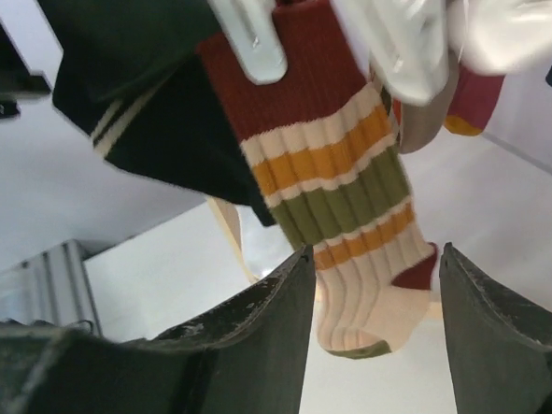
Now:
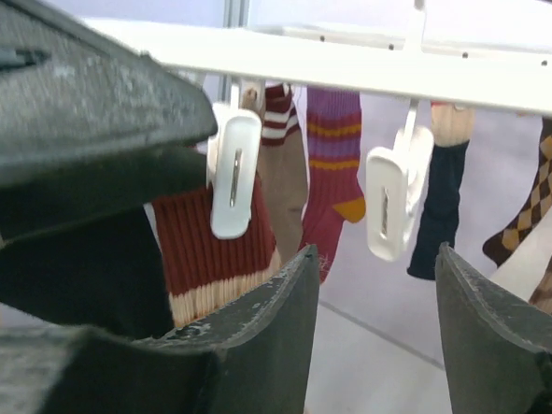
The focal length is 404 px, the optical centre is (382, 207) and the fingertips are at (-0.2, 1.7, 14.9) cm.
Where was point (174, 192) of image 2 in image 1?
[204, 33]
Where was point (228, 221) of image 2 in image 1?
[259, 64]
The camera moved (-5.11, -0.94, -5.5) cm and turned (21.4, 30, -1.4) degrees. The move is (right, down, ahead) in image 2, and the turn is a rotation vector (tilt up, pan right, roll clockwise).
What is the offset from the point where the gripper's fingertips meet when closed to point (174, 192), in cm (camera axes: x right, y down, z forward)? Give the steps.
In image 1: (204, 33)
Lens distortion: small
Corrected for the turn = (204, 33) rotated by (-21.4, -30, 1.4) degrees = (-113, 146)
Disparity in x = -113 − 174 = -287 px
Pixels from centre = -113 − 382 = -495 px
Depth = (focal length × move right − pixels from centre × move ahead) ÷ disparity = (404 × (-5.11) − (-495) × (-5.5)) ÷ (-287) = (-2064.44 − 2722.5) ÷ (-287) = -4786.94 ÷ (-287) = 16.7 cm
Right of the camera = (x − centre x) × depth ÷ focal length = (174 − 382) × 16.7 ÷ 404 = -8.6 cm
Down from the camera = (y − centre y) × depth ÷ focal length = (192 − 207) × 16.7 ÷ 404 = -0.6 cm
Offset = (right, down, depth) − fingertips = (-8.6, -0.6, 16.7) − (-0.2, 1.7, 14.9) = (-8.4, -2.3, 1.8) cm
Between the fingers? no
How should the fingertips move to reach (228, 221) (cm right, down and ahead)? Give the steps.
In image 1: (259, 64)
Lens distortion: small
Corrected for the turn = (259, 64) rotated by (-21.4, -30, 1.4) degrees = (-24, 195)
Disparity in x = -24 − 228 = -252 px
Pixels from centre = -24 − 382 = -406 px
Depth = (focal length × move right − pixels from centre × move ahead) ÷ disparity = (404 × (-5.11) − (-406) × (-5.5)) ÷ (-252) = (-2064.44 − 2233) ÷ (-252) = -4297.44 ÷ (-252) = 17.1 cm
Right of the camera = (x − centre x) × depth ÷ focal length = (228 − 382) × 17.1 ÷ 404 = -6.5 cm
Down from the camera = (y − centre y) × depth ÷ focal length = (221 − 207) × 17.1 ÷ 404 = 0.6 cm
Offset = (right, down, depth) − fingertips = (-6.5, 0.6, 17.1) − (-0.2, 1.7, 14.9) = (-6.3, -1.1, 2.2) cm
Between the fingers? no
